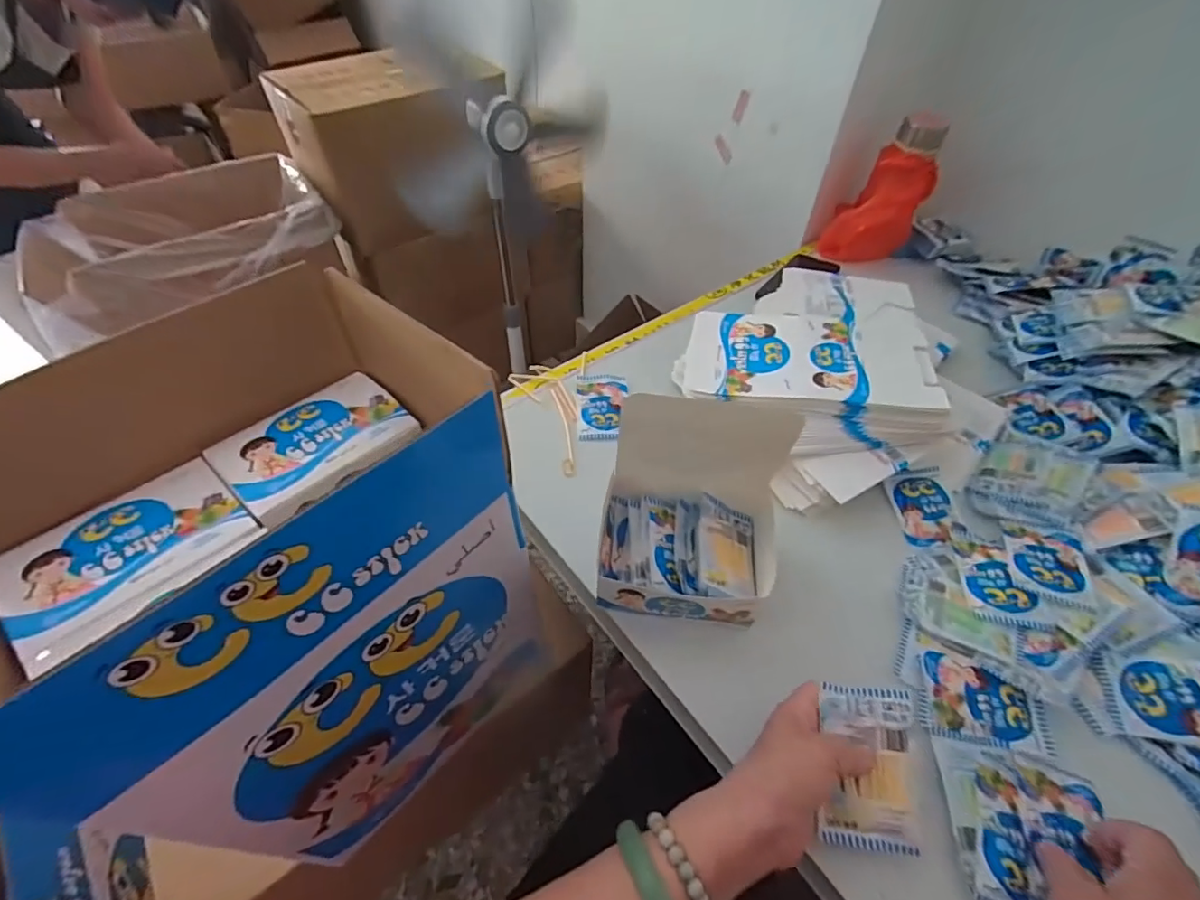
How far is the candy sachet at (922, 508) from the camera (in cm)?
55.2
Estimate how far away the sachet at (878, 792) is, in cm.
37.0
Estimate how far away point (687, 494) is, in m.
0.38
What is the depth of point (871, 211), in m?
0.79
